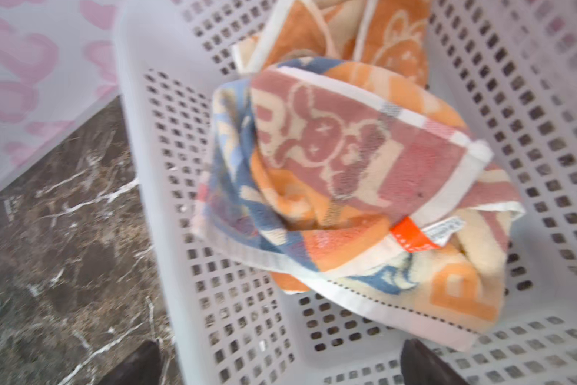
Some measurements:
* **the cloth @ (341, 154) span across:** 23.6 cm
* **far object the cloth @ (341, 154) vs the white basket:** the white basket
